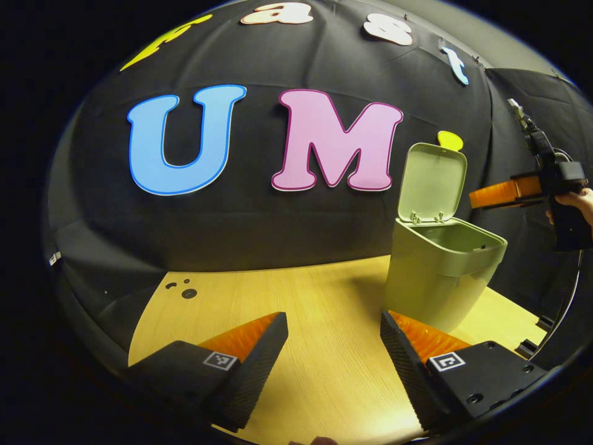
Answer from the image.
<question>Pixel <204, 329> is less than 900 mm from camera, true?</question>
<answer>Yep.</answer>
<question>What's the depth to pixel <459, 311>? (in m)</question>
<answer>0.259 m.</answer>
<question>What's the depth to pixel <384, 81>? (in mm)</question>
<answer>407 mm.</answer>
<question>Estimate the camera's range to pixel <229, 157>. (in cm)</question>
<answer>44.0 cm.</answer>
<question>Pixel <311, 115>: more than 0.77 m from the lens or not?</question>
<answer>Nope.</answer>
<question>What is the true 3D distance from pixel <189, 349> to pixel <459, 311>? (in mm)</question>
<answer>445 mm.</answer>
